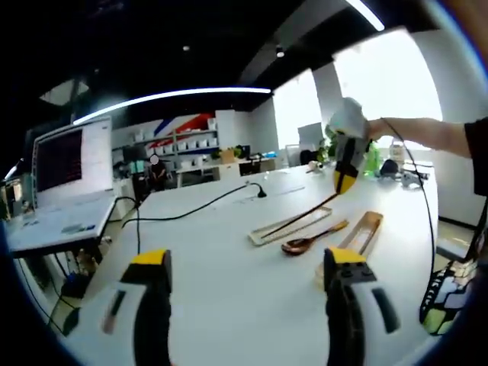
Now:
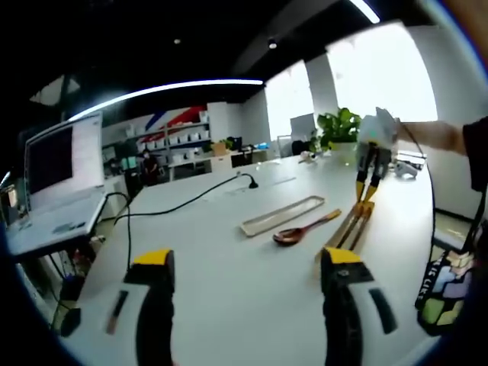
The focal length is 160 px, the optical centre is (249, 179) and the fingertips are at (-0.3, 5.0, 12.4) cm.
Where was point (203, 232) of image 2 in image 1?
[211, 240]
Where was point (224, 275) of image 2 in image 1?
[231, 282]
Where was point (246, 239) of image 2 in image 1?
[254, 247]
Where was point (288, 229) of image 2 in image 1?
[296, 239]
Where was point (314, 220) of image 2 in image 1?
[322, 231]
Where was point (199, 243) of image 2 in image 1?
[207, 250]
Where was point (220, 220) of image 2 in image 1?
[229, 229]
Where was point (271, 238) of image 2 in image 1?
[280, 247]
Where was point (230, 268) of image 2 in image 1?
[238, 276]
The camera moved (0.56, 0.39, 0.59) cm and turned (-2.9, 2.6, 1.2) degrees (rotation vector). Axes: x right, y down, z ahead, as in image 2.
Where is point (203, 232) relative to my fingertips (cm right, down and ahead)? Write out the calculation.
Same point in image 1: (211, 240)
Lens distortion: small
Corrected for the turn = (211, 240) rotated by (2.9, -2.6, -1.2) degrees = (205, 232)
Shift in x = 205 - 203 = 2 px, too small to triangulate
Estimated depth ~ 32.4 cm
Right of the camera ~ -10.0 cm
Down from the camera ~ 11.6 cm
Offset = (right, down, depth) - fingertips = (-10.0, 11.6, 32.4) - (-0.3, 5.0, 12.4) = (-9.7, 6.6, 20.0) cm
Is that point where the fingertips would close? no
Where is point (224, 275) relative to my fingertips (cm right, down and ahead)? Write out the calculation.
Same point in image 1: (231, 282)
Lens distortion: too large to triangulate
Estimated depth ~ 19.8 cm
Right of the camera ~ -3.6 cm
Down from the camera ~ 13.8 cm
Offset = (right, down, depth) - fingertips = (-3.6, 13.8, 19.8) - (-0.3, 5.0, 12.4) = (-3.3, 8.8, 7.4) cm
Is that point where the fingertips would close? no
